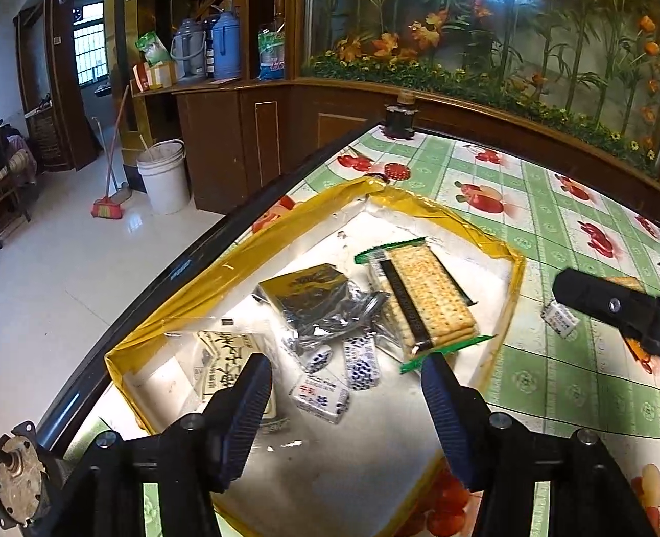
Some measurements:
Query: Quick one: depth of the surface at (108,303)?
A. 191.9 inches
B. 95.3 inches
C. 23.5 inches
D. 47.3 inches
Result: D
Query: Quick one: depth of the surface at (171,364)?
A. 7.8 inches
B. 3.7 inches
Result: A
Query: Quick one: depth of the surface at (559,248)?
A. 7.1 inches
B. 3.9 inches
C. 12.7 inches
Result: C
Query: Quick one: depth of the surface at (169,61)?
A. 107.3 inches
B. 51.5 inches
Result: B
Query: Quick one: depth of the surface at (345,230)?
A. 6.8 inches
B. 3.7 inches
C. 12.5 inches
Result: C
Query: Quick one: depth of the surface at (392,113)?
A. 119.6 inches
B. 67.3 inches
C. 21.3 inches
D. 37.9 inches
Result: C
